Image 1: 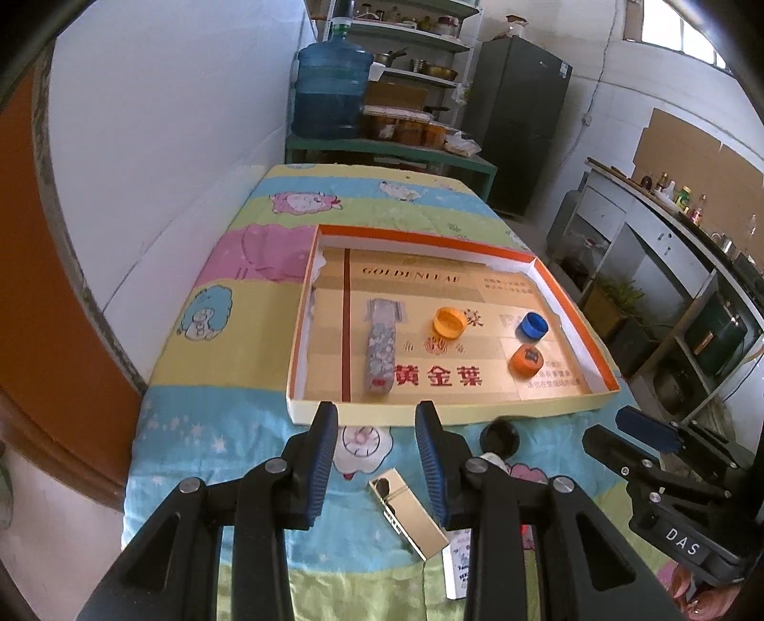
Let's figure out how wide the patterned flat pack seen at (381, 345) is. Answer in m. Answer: 0.021 metres
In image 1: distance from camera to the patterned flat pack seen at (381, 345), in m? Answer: 0.217 metres
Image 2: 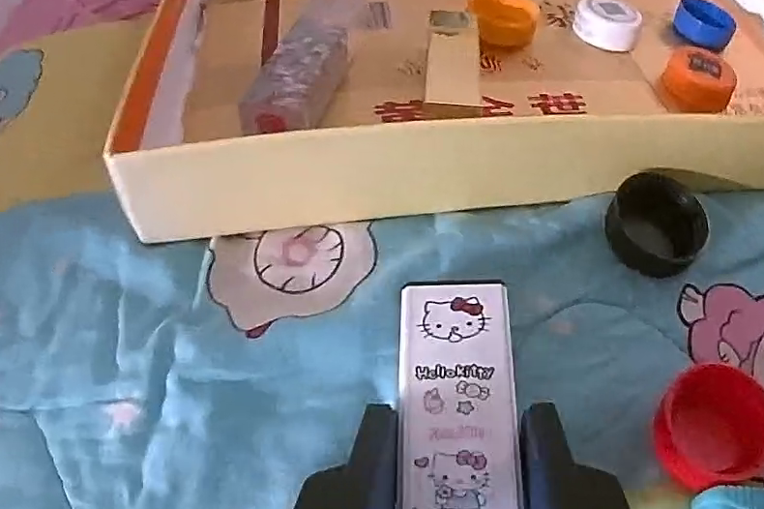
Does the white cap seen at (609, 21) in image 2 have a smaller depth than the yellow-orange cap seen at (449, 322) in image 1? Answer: Yes
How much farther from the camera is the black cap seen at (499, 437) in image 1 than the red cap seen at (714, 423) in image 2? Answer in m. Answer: 0.057 metres
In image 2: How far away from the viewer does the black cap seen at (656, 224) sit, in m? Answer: 0.165 metres
